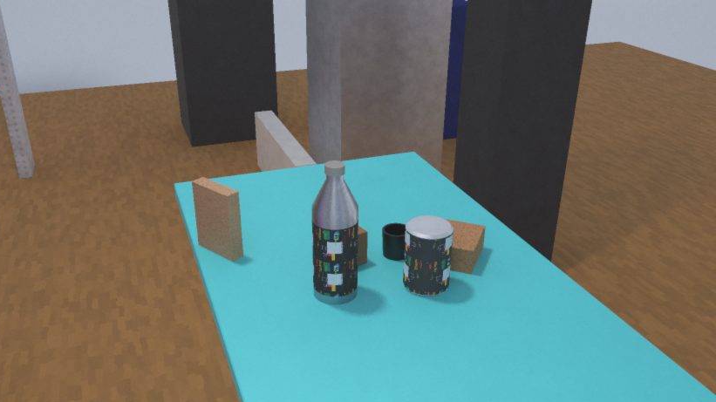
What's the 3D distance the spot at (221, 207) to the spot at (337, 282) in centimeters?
25
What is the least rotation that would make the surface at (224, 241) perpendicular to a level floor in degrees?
0
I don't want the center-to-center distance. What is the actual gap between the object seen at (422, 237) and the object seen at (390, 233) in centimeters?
5
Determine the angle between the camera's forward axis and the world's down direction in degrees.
65
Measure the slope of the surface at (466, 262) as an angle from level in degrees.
90
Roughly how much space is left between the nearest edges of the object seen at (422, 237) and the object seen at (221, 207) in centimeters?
28
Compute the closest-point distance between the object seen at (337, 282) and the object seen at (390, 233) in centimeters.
10
